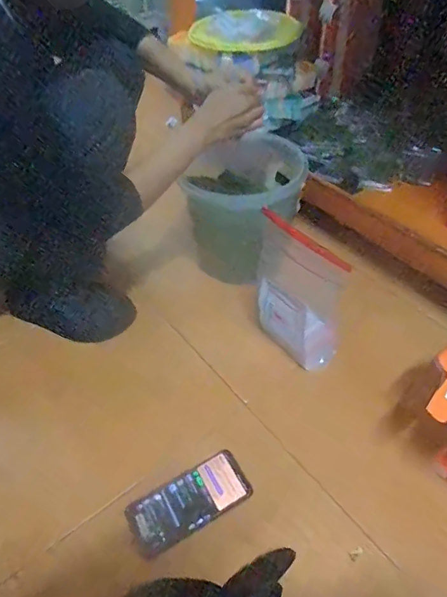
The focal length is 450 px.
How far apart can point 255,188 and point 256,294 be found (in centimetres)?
23.5

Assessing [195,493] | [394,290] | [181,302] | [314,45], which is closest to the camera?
[195,493]

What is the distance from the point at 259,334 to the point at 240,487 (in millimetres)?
410

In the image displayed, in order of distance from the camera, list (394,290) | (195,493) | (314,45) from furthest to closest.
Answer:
(314,45) > (394,290) > (195,493)

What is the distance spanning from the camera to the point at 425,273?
2.917ft

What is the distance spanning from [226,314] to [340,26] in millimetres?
794

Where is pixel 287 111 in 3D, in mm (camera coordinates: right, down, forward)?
(160, -468, 1108)

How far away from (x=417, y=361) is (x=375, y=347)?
8.6 cm

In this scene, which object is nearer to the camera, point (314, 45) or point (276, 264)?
point (276, 264)

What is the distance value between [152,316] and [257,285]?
0.249 m

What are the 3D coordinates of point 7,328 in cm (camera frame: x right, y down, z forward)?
(-46.3, 6.5, 96.1)

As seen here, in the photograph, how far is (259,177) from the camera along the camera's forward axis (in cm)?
93.7

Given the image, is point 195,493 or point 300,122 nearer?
point 195,493

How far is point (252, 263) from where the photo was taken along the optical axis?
1.001 m

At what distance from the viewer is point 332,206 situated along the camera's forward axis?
3.090ft

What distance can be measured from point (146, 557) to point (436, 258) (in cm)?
73.2

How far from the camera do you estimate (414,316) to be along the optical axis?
0.898 metres

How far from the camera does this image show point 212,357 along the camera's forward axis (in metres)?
1.018

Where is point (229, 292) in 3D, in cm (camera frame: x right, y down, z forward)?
(1.4, -1.3, 101.8)

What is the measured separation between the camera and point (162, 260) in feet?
3.280

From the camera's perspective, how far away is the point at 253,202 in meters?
0.957

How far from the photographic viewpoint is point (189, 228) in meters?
0.978
